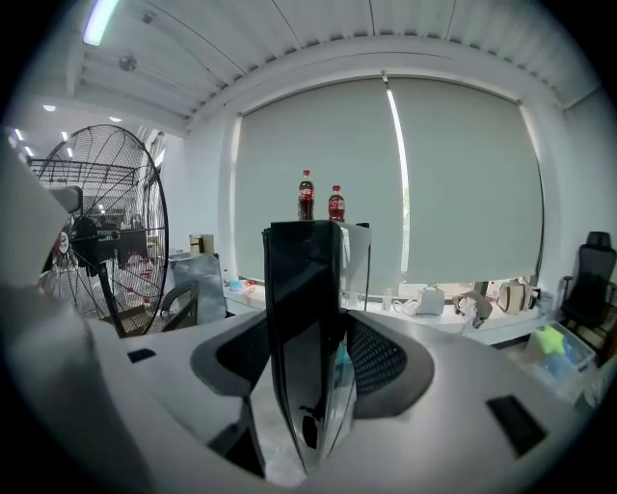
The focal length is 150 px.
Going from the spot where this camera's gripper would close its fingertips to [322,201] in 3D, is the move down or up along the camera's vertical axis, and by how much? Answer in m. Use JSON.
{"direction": "up", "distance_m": 0.405}

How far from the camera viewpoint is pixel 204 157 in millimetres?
1463

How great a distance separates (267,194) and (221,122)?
1215 millimetres

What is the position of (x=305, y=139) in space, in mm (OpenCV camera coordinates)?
(-56, -977, 1223)

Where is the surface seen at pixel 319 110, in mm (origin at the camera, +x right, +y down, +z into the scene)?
(84, -1285, 1138)

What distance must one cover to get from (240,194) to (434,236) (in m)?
1.944

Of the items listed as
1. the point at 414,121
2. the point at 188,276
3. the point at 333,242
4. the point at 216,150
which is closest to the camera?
the point at 333,242

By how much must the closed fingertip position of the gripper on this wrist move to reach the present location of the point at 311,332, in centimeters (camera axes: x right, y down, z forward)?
(0.8, 0.3, -2.5)

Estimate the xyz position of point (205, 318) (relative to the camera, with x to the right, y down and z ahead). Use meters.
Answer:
(-1.112, 0.815, 1.239)

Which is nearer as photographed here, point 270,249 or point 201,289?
point 270,249

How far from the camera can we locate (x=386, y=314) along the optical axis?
3.202 ft

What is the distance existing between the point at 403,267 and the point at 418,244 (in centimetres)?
21.9

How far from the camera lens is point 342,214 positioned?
20.97 inches

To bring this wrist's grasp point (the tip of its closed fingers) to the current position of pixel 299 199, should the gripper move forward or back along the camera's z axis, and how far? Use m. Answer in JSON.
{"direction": "forward", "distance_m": 0.488}

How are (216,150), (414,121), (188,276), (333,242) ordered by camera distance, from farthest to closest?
(216,150)
(188,276)
(414,121)
(333,242)

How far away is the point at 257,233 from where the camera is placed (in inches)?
59.46

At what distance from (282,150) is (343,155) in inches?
24.40

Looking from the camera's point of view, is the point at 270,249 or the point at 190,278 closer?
the point at 270,249

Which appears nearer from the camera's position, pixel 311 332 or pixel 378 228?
pixel 311 332

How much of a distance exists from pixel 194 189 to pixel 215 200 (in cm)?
57.5

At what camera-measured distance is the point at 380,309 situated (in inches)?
40.83

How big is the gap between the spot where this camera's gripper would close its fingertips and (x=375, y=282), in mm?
1192

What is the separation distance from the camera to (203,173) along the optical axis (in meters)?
1.477

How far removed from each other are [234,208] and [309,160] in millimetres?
1033

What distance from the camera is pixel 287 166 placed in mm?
1313

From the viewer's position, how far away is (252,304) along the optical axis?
53.78 inches

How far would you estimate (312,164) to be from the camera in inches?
48.21
